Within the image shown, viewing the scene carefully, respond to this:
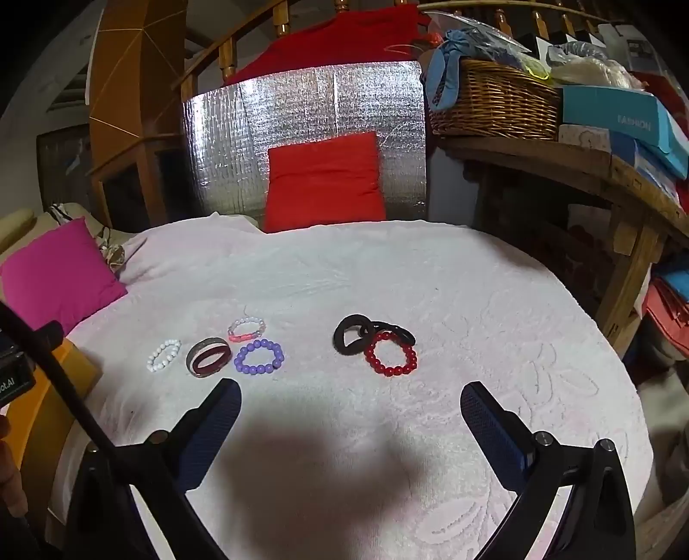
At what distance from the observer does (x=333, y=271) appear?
0.46 m

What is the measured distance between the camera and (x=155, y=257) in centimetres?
60.5

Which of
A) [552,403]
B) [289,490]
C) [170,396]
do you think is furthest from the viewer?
[170,396]

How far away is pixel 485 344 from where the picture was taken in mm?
281

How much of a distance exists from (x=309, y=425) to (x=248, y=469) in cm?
6.9

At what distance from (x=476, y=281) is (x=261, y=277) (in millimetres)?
373

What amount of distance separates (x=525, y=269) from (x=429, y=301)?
246 mm

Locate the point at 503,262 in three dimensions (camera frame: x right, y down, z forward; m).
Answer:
(0.306, -0.080, 0.455)

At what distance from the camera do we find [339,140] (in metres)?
0.85

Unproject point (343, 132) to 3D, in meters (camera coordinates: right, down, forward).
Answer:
(-0.019, -0.650, 0.859)

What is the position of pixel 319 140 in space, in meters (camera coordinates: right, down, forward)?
(-0.112, -0.627, 0.878)

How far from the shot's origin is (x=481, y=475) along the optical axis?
15.7cm

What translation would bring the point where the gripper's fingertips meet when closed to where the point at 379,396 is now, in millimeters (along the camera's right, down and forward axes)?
(28, 51, 109)

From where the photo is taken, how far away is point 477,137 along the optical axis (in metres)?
0.54

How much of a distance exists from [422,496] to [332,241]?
526 millimetres

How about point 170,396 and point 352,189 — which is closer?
point 170,396

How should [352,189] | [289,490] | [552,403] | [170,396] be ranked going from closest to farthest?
1. [289,490]
2. [552,403]
3. [170,396]
4. [352,189]

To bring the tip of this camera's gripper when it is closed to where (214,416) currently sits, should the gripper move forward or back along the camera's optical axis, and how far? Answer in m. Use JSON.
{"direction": "back", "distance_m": 0.049}

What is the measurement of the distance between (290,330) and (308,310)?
44 millimetres

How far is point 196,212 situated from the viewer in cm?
104.5

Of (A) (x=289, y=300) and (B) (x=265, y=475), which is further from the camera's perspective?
(A) (x=289, y=300)

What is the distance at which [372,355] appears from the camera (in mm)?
282

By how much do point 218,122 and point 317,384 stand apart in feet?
3.66

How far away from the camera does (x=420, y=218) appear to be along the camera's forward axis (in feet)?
3.41

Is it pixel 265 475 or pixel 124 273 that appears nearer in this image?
pixel 265 475

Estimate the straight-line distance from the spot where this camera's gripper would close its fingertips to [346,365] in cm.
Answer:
14.7

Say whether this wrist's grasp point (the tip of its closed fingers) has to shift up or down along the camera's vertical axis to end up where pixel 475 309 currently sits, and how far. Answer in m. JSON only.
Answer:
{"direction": "up", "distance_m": 0.028}
